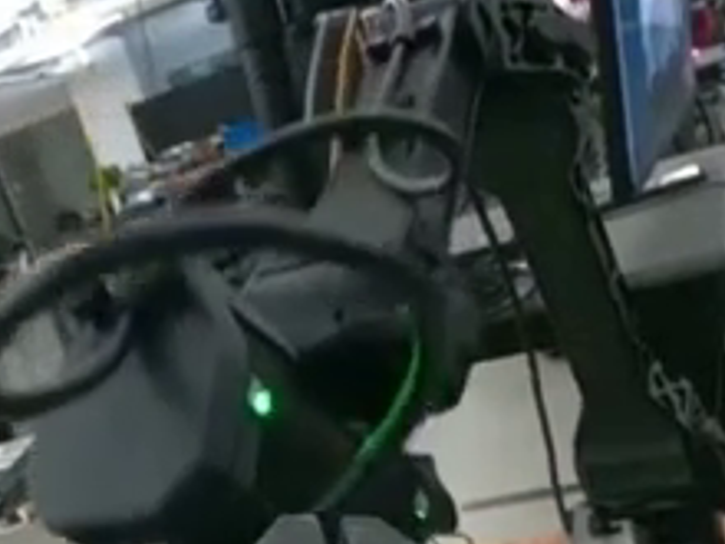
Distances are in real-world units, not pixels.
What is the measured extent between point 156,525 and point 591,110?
37.9cm

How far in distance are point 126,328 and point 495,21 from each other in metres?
0.272

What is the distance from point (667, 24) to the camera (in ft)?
3.981

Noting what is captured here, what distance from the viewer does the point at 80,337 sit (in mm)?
272

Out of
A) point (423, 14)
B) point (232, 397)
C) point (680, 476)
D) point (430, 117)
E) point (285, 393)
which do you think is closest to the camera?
point (232, 397)

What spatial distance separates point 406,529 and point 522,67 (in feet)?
0.884

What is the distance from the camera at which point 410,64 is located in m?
0.465

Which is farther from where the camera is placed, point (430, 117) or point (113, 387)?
point (430, 117)

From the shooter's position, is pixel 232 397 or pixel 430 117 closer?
pixel 232 397

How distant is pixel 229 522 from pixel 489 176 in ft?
1.168

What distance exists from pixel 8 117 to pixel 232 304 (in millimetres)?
5526

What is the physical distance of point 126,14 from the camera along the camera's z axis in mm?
5445

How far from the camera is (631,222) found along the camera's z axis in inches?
48.24

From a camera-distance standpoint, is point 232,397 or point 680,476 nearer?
point 232,397

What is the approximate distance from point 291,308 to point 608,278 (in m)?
0.327

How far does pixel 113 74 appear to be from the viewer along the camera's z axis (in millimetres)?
5552

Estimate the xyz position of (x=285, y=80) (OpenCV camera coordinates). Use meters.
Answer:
(-0.088, -0.204, 1.177)

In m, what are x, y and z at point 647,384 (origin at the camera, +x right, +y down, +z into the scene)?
(0.162, 0.066, 0.637)

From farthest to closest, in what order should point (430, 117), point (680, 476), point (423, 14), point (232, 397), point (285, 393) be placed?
1. point (680, 476)
2. point (423, 14)
3. point (430, 117)
4. point (285, 393)
5. point (232, 397)

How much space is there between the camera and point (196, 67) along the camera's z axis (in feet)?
18.204

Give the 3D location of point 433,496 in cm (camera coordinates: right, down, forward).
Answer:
(2.1, 6.8, 32.3)

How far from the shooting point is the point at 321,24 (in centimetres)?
117.5

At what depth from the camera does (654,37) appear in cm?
113.1
